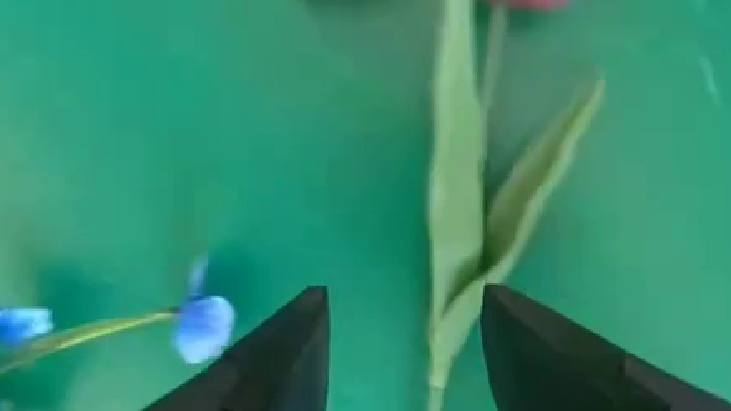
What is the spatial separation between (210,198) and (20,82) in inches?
3.30

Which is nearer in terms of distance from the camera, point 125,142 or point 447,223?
point 447,223

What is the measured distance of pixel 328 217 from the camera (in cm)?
18.7

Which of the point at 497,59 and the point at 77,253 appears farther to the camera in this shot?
the point at 77,253

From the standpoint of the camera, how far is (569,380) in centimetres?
7.3

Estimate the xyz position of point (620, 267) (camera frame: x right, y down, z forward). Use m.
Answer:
(0.083, 0.020, 0.178)

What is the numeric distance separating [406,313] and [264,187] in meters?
0.07

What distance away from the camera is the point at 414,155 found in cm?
18.1

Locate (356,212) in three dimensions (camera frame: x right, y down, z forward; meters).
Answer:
(-0.003, 0.002, 0.186)

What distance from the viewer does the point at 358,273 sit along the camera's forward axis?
0.616 feet

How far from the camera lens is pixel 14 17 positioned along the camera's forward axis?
193mm

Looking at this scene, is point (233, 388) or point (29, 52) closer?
point (233, 388)

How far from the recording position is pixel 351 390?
19.3cm

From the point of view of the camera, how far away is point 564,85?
0.17 metres

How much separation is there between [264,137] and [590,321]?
4.99 inches

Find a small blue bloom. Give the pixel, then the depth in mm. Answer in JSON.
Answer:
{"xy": [203, 325], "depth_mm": 185}

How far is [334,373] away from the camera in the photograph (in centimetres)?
19.3

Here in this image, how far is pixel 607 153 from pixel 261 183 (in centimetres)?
11.5
